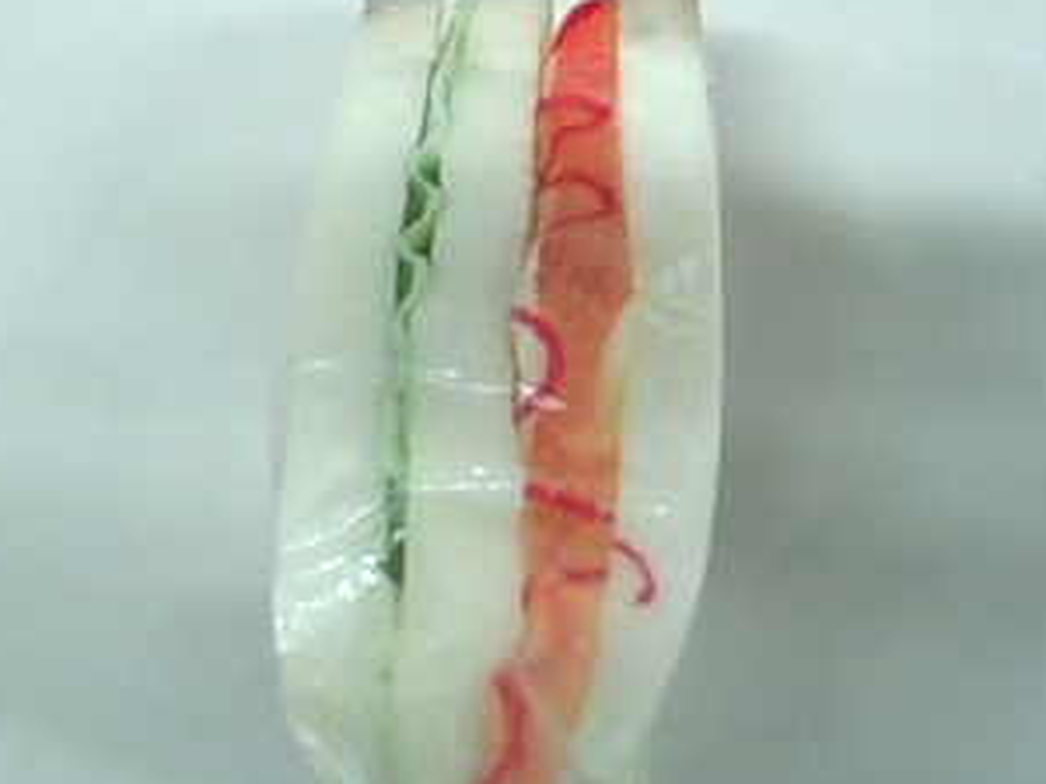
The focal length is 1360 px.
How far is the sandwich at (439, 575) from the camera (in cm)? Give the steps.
Real size: about 4.1 cm
Opposite edges: (276, 568), (702, 588)
Size in pixels = sqrt((702 - 276)^2 + (588 - 568)^2) = 426 px
Distance from the camera = focal length * real size / size in pixels = 1360 * 4.1 / 426 = 13.1 cm
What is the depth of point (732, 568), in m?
0.252
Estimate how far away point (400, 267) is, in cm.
14.0
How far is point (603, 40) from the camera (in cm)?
15.3
